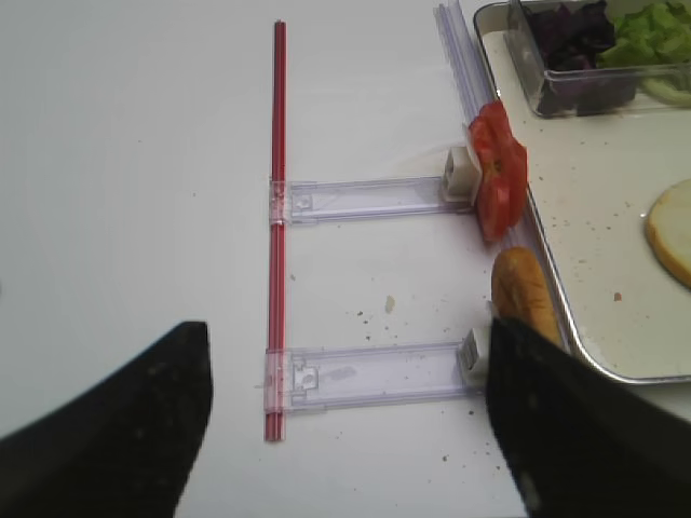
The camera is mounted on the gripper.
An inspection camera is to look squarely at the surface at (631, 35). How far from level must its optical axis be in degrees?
69
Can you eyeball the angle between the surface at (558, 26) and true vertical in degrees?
82
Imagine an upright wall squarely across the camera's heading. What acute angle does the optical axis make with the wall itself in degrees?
31
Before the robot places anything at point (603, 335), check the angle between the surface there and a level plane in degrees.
1
